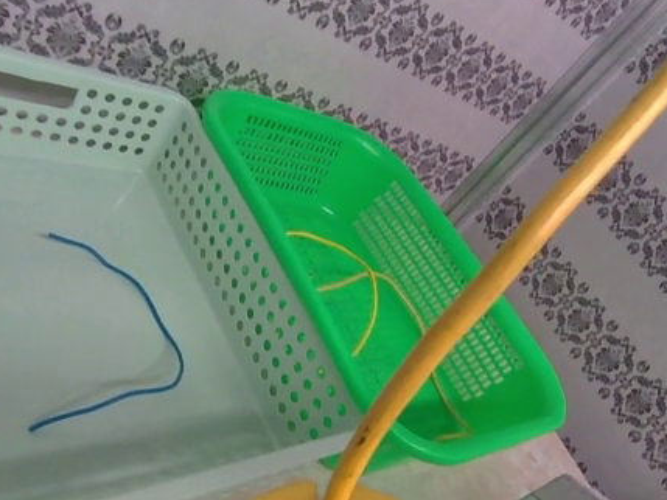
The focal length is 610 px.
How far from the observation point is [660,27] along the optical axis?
29.32 inches

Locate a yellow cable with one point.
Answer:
(565, 182)

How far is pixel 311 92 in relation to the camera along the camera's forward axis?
2.159ft

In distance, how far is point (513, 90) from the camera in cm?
78.5

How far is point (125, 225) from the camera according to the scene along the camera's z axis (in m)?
0.493

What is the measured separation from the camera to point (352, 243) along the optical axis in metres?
0.683

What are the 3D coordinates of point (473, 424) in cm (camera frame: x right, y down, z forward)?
(13.0, 16.2, 56.0)

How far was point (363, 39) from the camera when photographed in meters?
0.635

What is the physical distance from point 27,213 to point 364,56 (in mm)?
374

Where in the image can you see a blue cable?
(162, 328)

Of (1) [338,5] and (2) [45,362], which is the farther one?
(1) [338,5]

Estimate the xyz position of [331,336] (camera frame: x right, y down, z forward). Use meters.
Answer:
(-0.001, 0.056, 0.394)

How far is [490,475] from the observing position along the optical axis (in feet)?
1.826

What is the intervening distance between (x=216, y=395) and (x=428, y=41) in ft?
1.464

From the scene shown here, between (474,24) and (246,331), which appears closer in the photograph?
(246,331)

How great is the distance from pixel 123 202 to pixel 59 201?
0.055m

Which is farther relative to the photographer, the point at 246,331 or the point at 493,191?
the point at 493,191

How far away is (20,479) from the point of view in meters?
0.308

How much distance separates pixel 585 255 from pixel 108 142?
57.8cm
